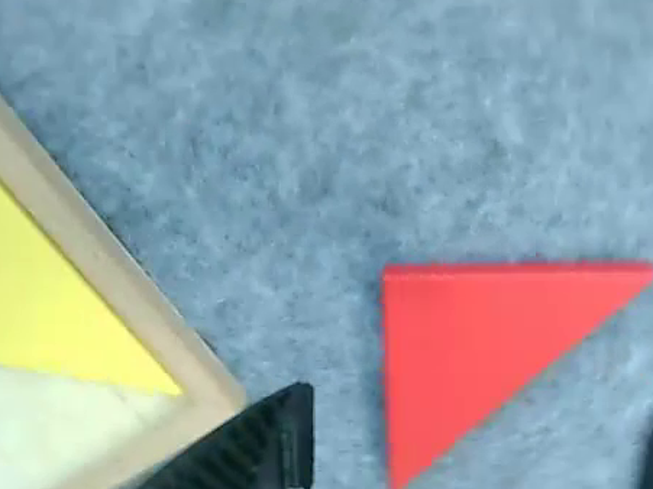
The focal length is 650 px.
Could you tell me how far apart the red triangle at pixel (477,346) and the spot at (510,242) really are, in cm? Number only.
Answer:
2.8
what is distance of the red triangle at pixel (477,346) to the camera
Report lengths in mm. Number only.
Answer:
168
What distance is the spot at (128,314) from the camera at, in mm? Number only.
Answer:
173
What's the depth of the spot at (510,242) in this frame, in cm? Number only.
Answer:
16.7
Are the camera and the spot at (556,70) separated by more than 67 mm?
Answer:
yes
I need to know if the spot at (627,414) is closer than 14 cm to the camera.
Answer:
no
